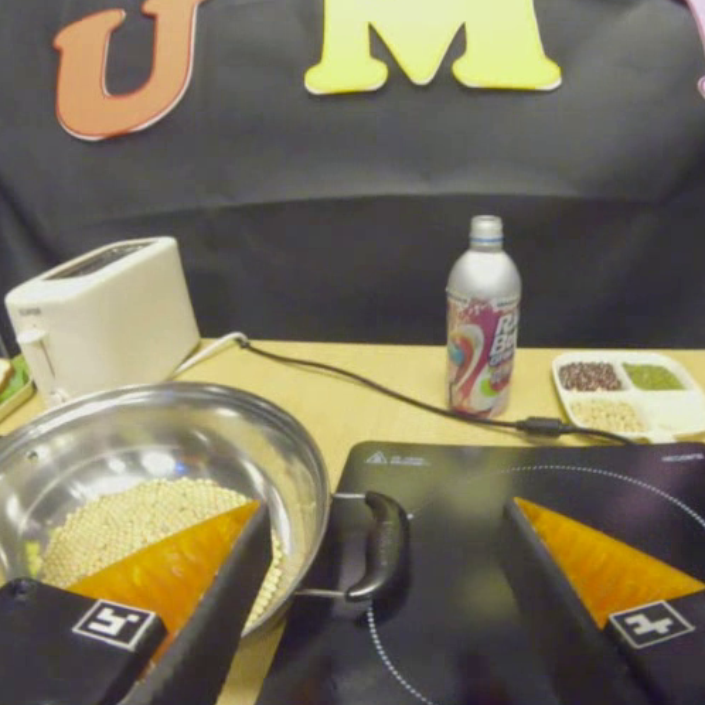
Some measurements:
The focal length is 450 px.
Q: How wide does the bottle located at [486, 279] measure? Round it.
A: Roughly 0.06 m
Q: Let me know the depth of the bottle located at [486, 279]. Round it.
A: Roughly 0.36 m
